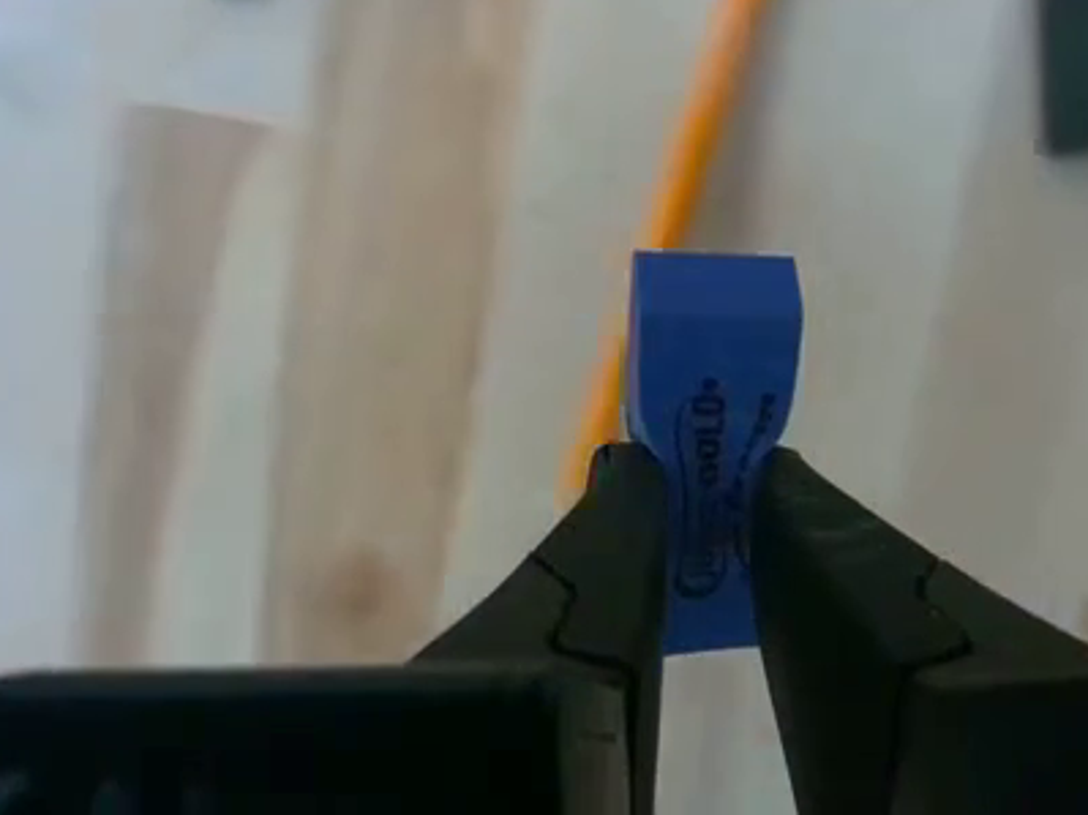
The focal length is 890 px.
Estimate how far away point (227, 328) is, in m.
0.19
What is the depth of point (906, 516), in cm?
18.9
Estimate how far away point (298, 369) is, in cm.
19.2
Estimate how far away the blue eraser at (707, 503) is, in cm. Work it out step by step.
True size ≈ 4.6 cm
Endpoints: (701, 648), (718, 254)
Size in the image = √((718 − 701)² + (648 − 254)²) = 394 px
Distance = focal length × true size ÷ size in the image = 890 × 4.6 ÷ 394 = 10.4 cm
